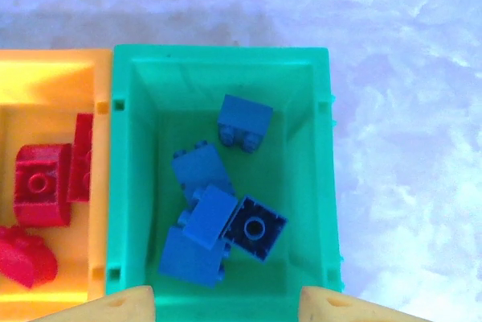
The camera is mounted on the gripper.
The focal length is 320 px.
Trimming a strip off just one side edge, which side, left or right, would you crop to cut out the red lego at pixel (42, 205) but keep the small blue lego at pixel (243, 119)? left
Which would a vertical shutter slit moving right-to-left across the frame expose first, the red lego at pixel (42, 205) or the small blue lego at pixel (243, 119)? the small blue lego
If this photo were flipped upside down, would the small blue lego at pixel (243, 119) appear above the larger blue lego at pixel (204, 223)? no
Which image direction, left or right, takes a centred tool away from the orange bin at pixel (27, 95)? right
